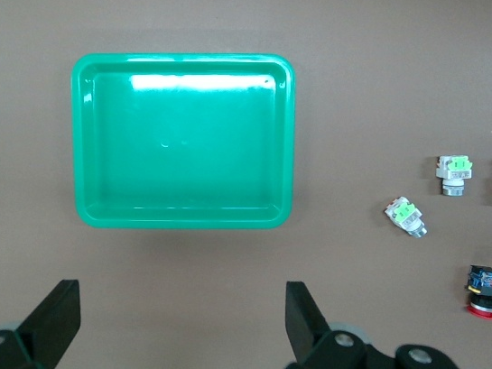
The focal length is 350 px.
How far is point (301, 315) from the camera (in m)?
0.122
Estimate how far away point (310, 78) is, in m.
0.544
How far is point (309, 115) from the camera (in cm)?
55.0
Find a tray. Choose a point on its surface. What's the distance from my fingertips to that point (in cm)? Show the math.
Where the fingertips would meet: at (183, 288), depth ≈ 16.4 cm
Tray: at (183, 136), depth ≈ 55.3 cm
Ahead = object depth − fingertip depth = 55.3 − 16.4 = 38.9 cm
Right of the fingertips ≈ -2.5 cm
Down from the fingertips ≈ -9.3 cm
Distance = √(ahead² + right² + down²) = √(38.9² + (-2.5)² + (-9.3)²) = 40.1 cm
